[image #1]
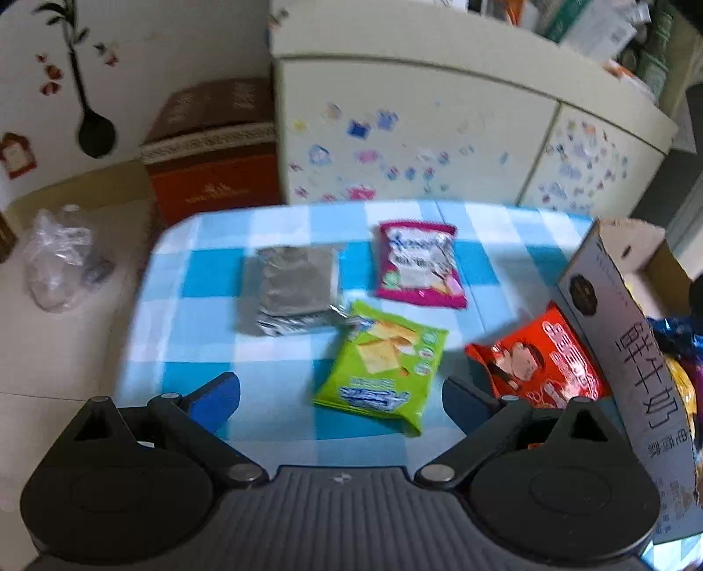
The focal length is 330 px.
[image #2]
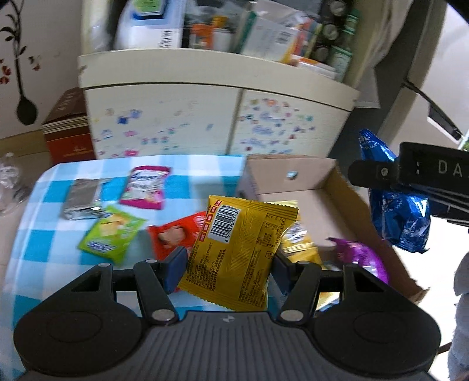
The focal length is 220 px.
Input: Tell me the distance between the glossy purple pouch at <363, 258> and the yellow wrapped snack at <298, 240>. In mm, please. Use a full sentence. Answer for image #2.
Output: The segment joining the glossy purple pouch at <363, 258> and the yellow wrapped snack at <298, 240> has a length of 96 millimetres.
